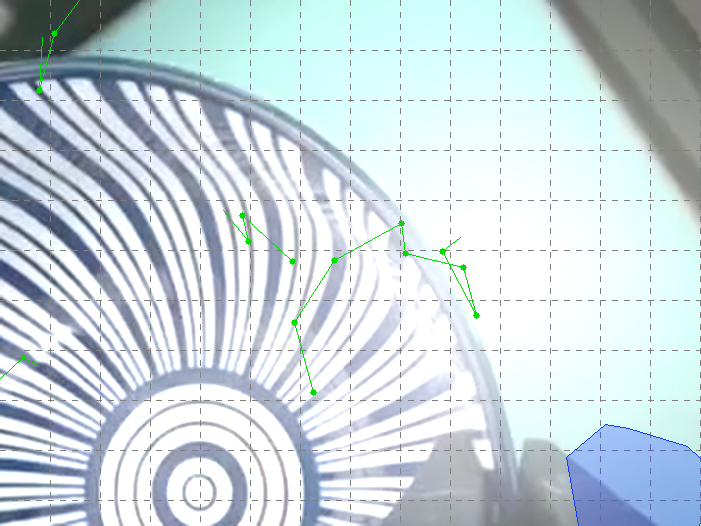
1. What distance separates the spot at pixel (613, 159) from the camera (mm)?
179 millimetres
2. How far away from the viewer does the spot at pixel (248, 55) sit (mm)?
225 millimetres
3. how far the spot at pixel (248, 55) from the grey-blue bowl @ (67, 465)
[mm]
121 millimetres
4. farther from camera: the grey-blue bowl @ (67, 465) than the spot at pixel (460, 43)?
no
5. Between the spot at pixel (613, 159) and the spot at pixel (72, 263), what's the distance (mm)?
116 millimetres
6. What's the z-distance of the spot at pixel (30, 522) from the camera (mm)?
152 millimetres
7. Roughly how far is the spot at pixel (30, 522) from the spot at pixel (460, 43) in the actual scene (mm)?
145 millimetres
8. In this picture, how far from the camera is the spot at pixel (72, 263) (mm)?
149 millimetres
